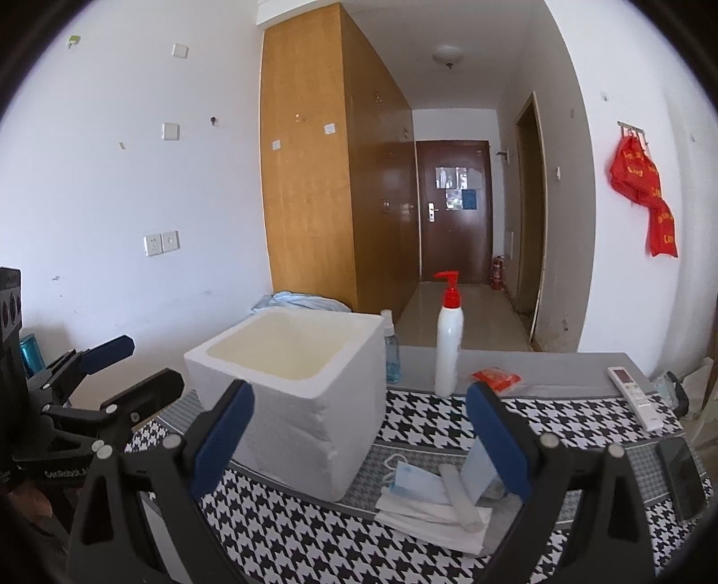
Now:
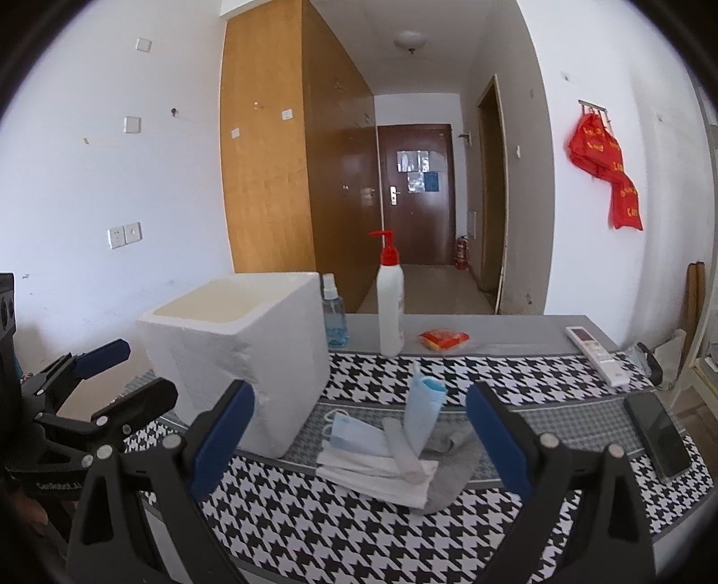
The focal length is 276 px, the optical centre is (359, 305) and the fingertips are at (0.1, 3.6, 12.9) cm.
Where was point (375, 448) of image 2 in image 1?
[435, 496]
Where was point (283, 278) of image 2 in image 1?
[348, 322]
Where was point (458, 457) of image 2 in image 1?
[510, 504]
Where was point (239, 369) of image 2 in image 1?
[313, 428]
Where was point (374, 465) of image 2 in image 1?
[433, 512]
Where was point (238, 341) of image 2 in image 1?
[316, 404]
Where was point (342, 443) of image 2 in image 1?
[403, 492]
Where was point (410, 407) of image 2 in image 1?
[471, 458]
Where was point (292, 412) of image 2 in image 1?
[352, 459]
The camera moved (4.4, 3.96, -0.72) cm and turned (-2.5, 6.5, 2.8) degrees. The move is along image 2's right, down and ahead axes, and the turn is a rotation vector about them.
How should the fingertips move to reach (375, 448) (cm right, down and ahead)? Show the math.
Same point in image 1: (435, 496)
Lens distortion: too large to triangulate
Depth ~ 24.8 cm
Right of the camera ~ 1.6 cm
Down from the camera ~ 14.2 cm
From the fingertips = (right, down, depth) - fingertips = (1.6, 14.2, 24.8) - (0.1, 3.6, 12.9) = (1.5, 10.6, 11.9) cm
Between the fingers? no
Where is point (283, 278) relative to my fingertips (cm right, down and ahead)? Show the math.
Same point in image 1: (348, 322)
Lens distortion: small
Corrected for the turn = (348, 322) rotated by (2.5, -6.5, -2.8) degrees = (317, 311)
Parallax in x = 317 - 283 = 34 px
Pixels from centre = 317 - 359 = -42 px
Depth = (focal length * move right - pixels from centre * move ahead) / parallax = (276 * 4.4 - (-42) * (-0.72)) / 34 = (1214.4 - 30.24) / 34 = 1184.16 / 34 = 34.8 cm
Right of the camera ~ -9.9 cm
Down from the camera ~ -3.5 cm
From the fingertips = (right, down, depth) - fingertips = (-9.9, -3.5, 34.8) - (0.1, 3.6, 12.9) = (-10.0, -7.1, 21.9) cm
Between the fingers? no
